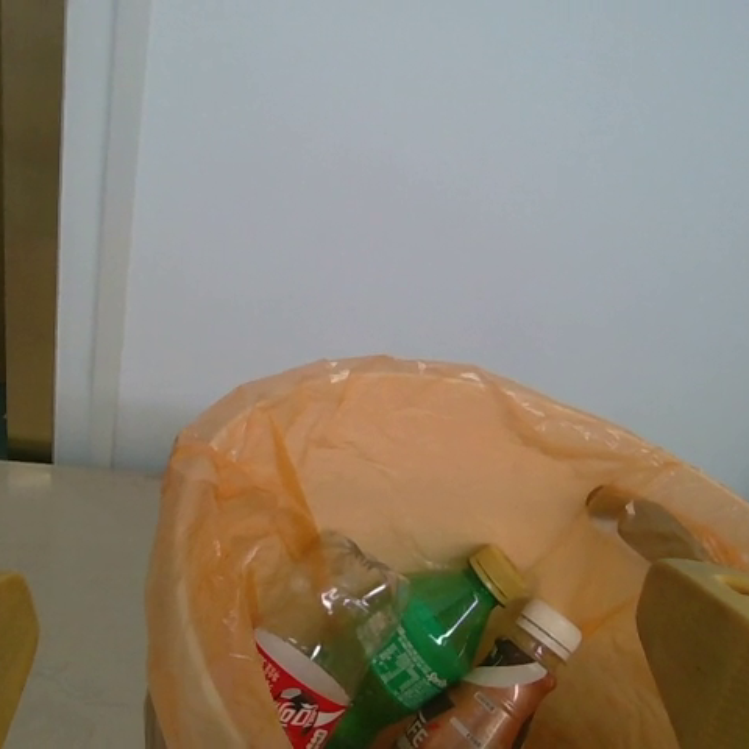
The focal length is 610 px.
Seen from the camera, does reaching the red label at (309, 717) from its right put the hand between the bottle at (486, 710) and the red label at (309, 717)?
Yes.
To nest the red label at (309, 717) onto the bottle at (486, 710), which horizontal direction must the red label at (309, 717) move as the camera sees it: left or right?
Right.
